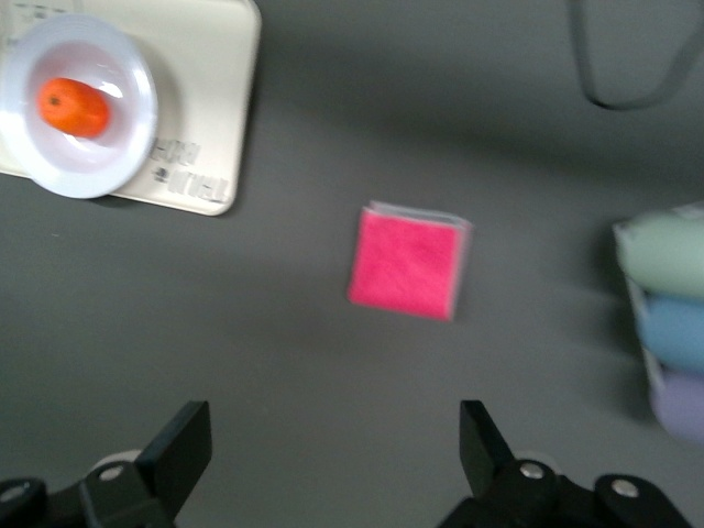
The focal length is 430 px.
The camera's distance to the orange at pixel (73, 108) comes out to 19.7 in.
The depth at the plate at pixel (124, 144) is 21.8 in.
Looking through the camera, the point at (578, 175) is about 18.4 in away.
